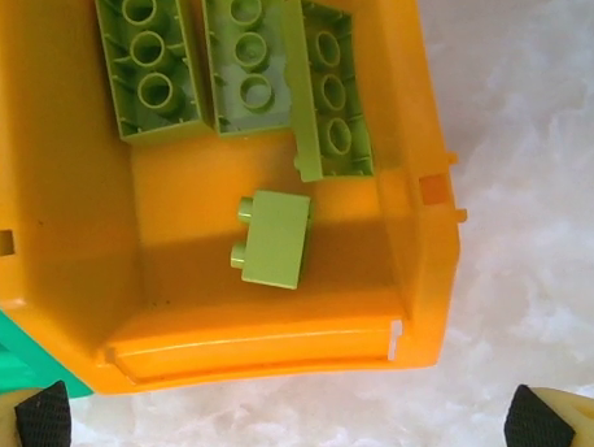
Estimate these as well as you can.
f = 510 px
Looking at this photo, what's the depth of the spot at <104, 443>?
around 21.4 cm
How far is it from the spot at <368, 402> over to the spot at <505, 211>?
around 9.2 cm
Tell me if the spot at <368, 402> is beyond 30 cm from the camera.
no
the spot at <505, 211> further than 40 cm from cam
no
